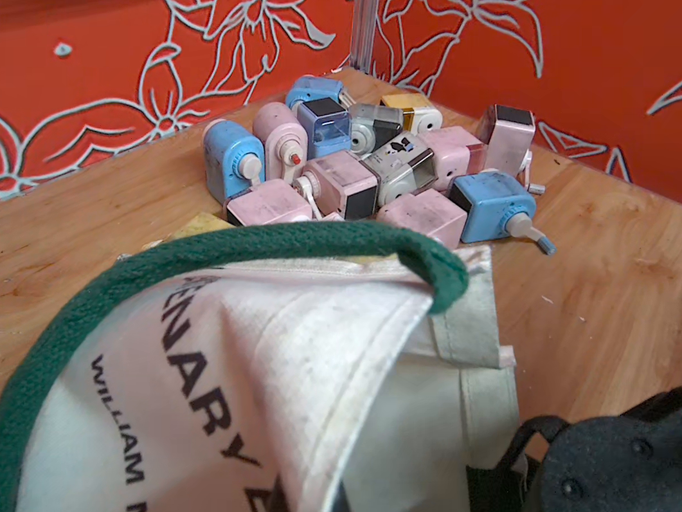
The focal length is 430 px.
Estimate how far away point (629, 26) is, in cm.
60.4
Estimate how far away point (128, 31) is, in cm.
57.7
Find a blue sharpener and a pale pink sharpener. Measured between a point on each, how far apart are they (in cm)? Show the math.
Blue sharpener: at (231, 143), depth ≈ 48.4 cm
Pale pink sharpener: at (424, 213), depth ≈ 45.4 cm
Difference across the image ≈ 22.0 cm
Depth difference = 48.4 - 45.4 = 3.0 cm
Straight-line distance = sqrt(difference across the image^2 + depth difference^2) = sqrt(22.0^2 + 3.0^2) = 22.2 cm
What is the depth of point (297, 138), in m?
0.509
